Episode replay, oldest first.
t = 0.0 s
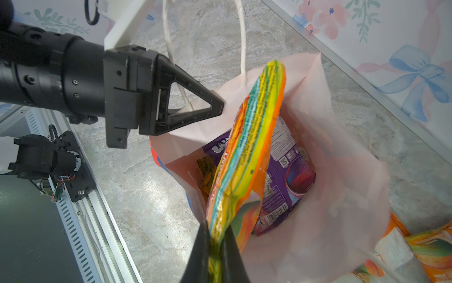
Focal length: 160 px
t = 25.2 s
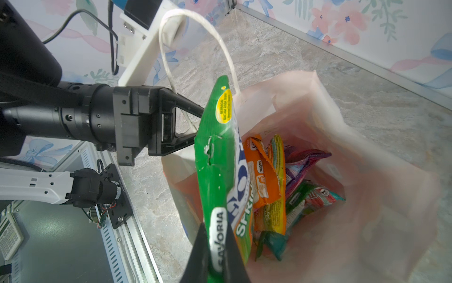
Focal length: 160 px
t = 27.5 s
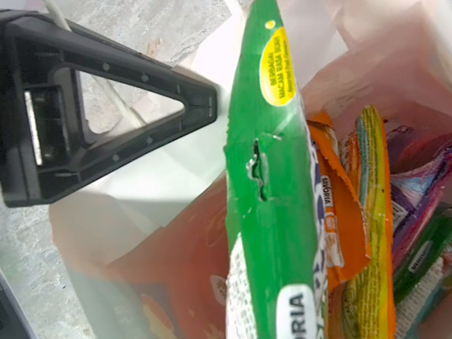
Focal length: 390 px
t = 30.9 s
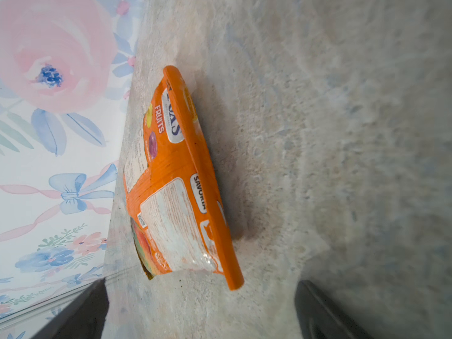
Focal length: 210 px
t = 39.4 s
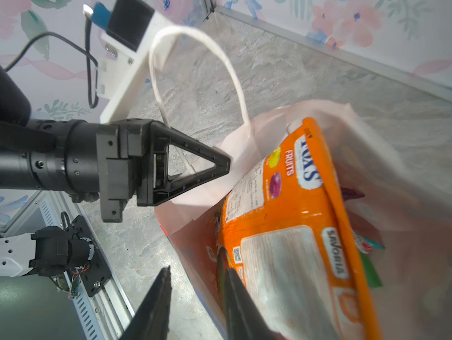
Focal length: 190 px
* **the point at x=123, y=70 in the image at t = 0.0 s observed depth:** 101 mm
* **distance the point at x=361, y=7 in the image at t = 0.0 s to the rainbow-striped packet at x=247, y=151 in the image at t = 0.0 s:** 506 mm
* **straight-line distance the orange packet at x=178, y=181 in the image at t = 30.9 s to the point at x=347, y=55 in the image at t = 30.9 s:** 96 mm
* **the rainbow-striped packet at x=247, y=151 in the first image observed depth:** 76 mm
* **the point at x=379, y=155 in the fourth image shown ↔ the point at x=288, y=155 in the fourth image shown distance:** 33 mm
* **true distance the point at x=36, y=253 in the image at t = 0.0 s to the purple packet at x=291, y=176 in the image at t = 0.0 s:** 649 mm
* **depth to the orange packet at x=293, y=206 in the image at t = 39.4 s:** 125 mm
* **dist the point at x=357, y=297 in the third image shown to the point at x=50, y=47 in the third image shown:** 164 mm
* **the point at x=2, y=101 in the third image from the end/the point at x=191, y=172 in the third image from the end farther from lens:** The point at x=191, y=172 in the third image from the end
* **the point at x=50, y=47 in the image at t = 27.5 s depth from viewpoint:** 151 mm
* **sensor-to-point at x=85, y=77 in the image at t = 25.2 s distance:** 538 mm
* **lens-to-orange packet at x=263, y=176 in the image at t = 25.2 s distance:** 195 mm
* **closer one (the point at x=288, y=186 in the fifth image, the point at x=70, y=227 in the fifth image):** The point at x=288, y=186 in the fifth image
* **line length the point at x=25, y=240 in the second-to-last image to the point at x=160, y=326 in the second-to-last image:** 416 mm
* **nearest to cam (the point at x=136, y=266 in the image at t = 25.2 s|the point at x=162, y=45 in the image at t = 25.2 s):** The point at x=162, y=45 in the image at t = 25.2 s
